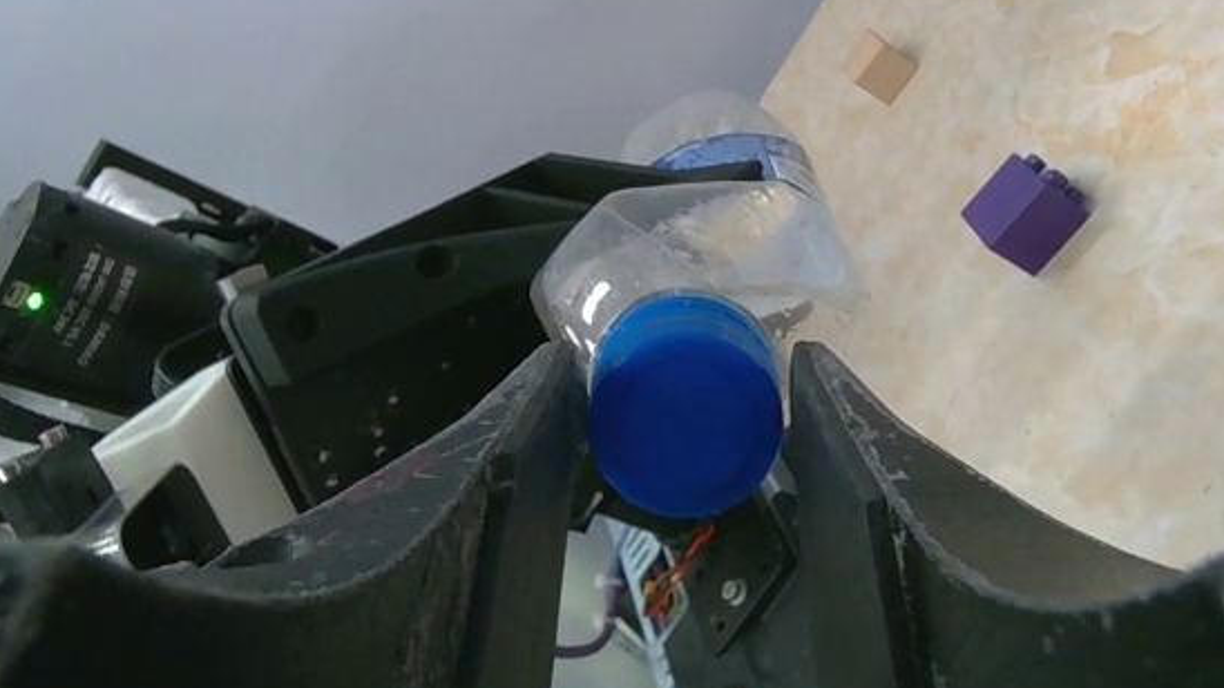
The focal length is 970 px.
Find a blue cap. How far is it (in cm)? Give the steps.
Position in the image: (686, 387)
Opposite edges: (686, 295), (686, 517)
Apparent size = 517 − 295 = 222 px
Real size ≈ 3.1 cm
Depth = focal length × real size ÷ apparent size = 970 × 3.1 ÷ 222 = 13.5 cm
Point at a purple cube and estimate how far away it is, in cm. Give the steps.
Position in the image: (1028, 211)
Opposite edges: (994, 249), (1061, 174)
Apparent size = √((1061 − 994)² + (249 − 174)²) = 101 px
Real size ≈ 4.4 cm
Depth = focal length × real size ÷ apparent size = 970 × 4.4 ÷ 101 = 42.3 cm
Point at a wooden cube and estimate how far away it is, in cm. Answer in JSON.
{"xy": [885, 65], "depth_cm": 59.2}
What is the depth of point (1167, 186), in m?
0.40
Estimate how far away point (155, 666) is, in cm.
3.8
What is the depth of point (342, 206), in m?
0.75
